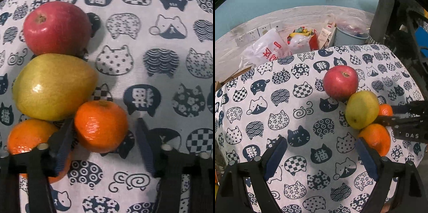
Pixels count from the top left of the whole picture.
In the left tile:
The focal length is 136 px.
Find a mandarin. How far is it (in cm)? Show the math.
Position in the image: (96, 120)
Edges: (75, 130), (127, 121)
Size in pixels = sqrt((127 - 75)^2 + (130 - 121)^2) = 53 px
True size: about 4.1 cm
Depth = focal length * true size / size in pixels = 136 * 4.1 / 53 = 10.5 cm
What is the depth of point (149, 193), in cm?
10.7
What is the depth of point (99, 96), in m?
0.14
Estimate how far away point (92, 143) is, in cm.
9.6
